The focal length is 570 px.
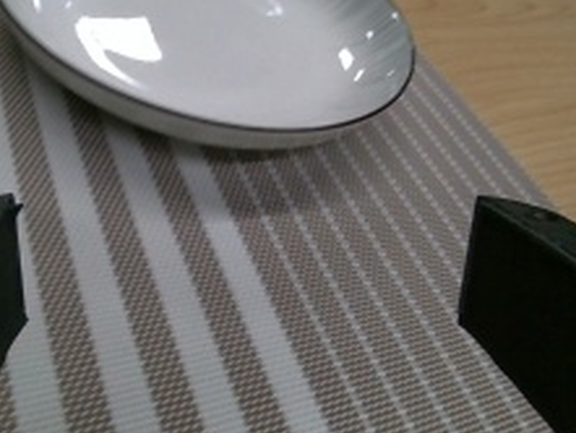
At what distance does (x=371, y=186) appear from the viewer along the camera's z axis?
0.232m

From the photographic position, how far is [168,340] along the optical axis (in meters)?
0.158

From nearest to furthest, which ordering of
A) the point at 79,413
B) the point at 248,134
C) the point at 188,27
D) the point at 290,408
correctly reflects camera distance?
1. the point at 79,413
2. the point at 290,408
3. the point at 248,134
4. the point at 188,27

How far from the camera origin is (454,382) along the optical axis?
0.613ft

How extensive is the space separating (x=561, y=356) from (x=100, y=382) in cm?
10.8

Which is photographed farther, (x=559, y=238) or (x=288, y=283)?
(x=288, y=283)

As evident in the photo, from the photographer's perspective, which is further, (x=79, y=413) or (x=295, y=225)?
(x=295, y=225)

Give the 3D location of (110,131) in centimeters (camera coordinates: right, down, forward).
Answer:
(-6.5, -3.1, 19.9)

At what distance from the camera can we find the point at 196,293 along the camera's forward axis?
17.1 cm

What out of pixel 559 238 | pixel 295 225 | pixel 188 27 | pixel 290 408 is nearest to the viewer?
pixel 559 238

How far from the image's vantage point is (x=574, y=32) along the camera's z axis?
41.0 cm

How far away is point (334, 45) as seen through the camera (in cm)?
27.2

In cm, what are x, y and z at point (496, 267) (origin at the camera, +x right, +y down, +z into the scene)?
(3.0, 0.7, 9.0)

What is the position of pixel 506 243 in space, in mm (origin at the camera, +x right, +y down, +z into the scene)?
(31, 4, 88)

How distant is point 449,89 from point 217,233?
0.554ft

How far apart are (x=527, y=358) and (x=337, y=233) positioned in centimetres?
12.5

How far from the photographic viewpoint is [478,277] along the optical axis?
3.70 inches

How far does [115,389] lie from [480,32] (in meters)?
0.311

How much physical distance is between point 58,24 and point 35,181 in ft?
0.293

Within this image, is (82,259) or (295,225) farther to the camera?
(295,225)

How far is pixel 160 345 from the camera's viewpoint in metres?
0.156

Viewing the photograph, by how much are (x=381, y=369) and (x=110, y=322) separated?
83mm

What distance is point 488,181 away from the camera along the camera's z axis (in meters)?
0.262
